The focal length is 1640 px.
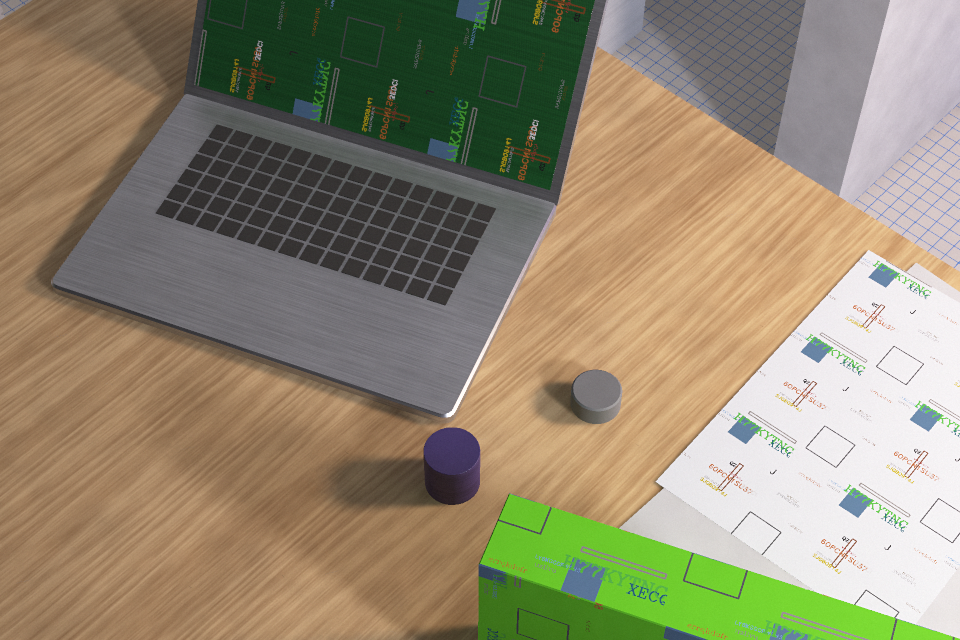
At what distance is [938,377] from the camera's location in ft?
4.232

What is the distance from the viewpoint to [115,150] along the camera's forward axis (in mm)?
1439

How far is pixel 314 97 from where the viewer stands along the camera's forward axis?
142.8 centimetres

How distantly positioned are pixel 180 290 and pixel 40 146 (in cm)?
22.3

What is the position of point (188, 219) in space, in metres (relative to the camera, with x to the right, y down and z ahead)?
(-0.243, -0.084, 1.374)

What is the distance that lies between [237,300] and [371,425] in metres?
0.159

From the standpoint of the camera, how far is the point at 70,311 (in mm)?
1331

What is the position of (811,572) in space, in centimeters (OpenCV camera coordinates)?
(23.9, 18.2, 118.5)

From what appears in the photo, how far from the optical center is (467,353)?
4.234 ft

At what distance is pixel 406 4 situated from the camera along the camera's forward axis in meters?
1.378

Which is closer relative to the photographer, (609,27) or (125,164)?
(125,164)

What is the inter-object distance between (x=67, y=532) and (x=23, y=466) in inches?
2.79

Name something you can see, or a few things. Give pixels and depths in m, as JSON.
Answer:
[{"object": "cylinder", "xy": [452, 465], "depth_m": 1.192}]

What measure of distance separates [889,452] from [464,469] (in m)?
0.327

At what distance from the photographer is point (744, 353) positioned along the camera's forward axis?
130.6cm

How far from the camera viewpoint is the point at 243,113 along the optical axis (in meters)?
1.450

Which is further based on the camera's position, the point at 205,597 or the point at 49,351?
the point at 49,351
